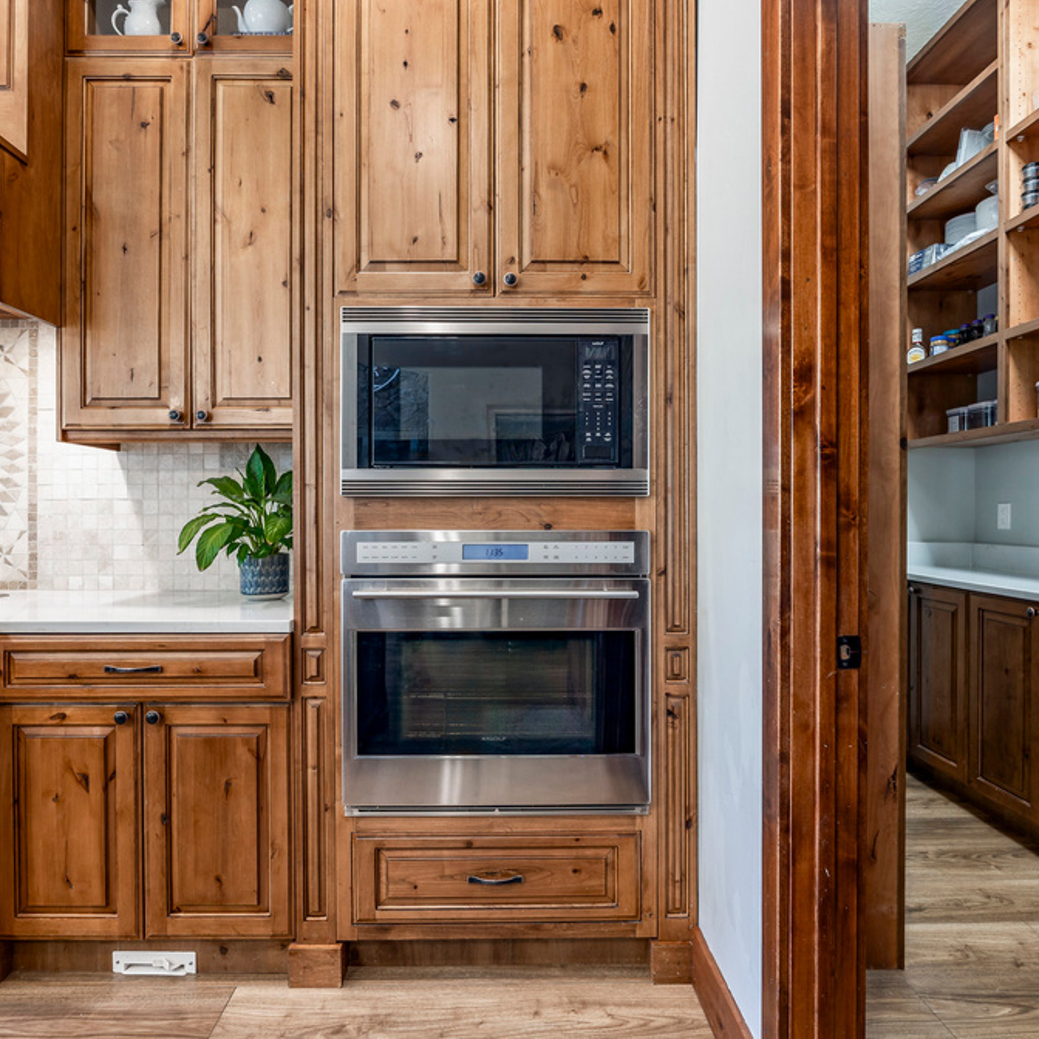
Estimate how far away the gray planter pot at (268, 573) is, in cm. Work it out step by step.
Edges: (239, 575), (290, 575)
Actual span ≈ 14.5 cm
Apparent span = 290 - 239 = 51 px
Focal length ≈ 810 px
Distance from the camera = focal length * actual span / apparent span = 810 * 14.5 / 51 = 230.3 cm
